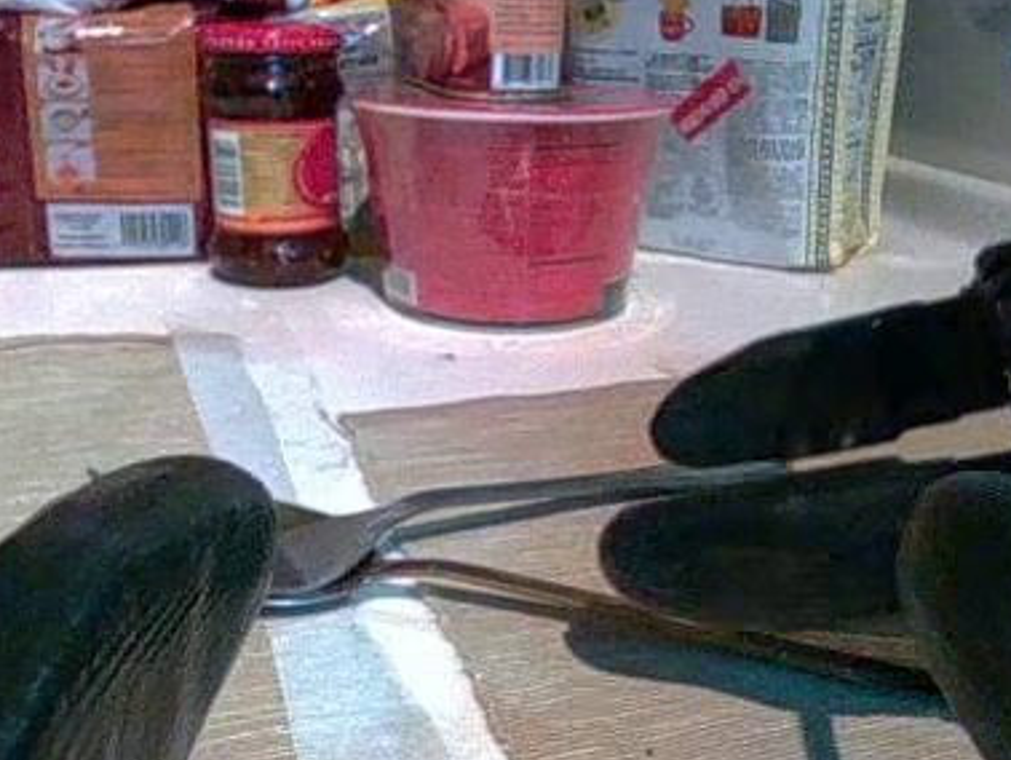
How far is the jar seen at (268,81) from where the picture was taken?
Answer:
Maybe 17.0in.
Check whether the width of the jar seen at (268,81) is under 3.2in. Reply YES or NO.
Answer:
YES
